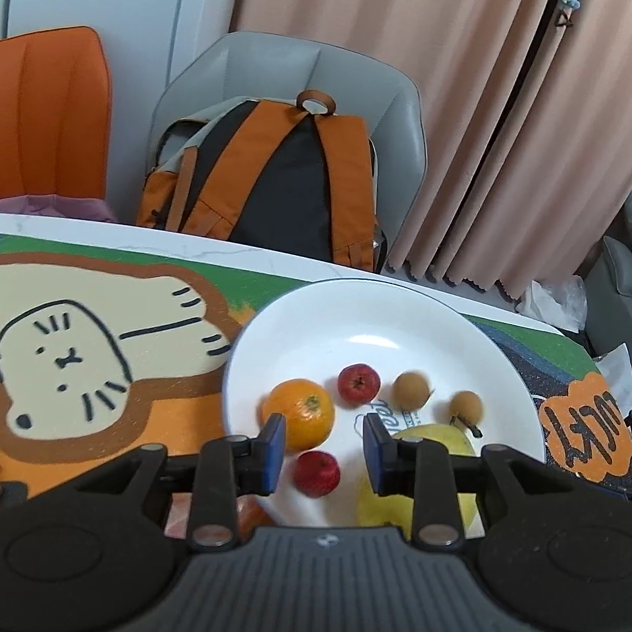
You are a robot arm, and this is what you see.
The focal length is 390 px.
Measure how far the small brown fruit located at (x=411, y=391) and the orange located at (x=308, y=409) are from each other. Answer in inches. Format: JSON
Answer: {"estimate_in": 3.1}
Which of these is closer to the viewer: the backpack or the plate? Format: JSON
Answer: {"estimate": "plate"}
Is it the small brown fruit located at (x=411, y=391) or the orange that's farther from the camera? Format: JSON
Answer: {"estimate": "small brown fruit"}
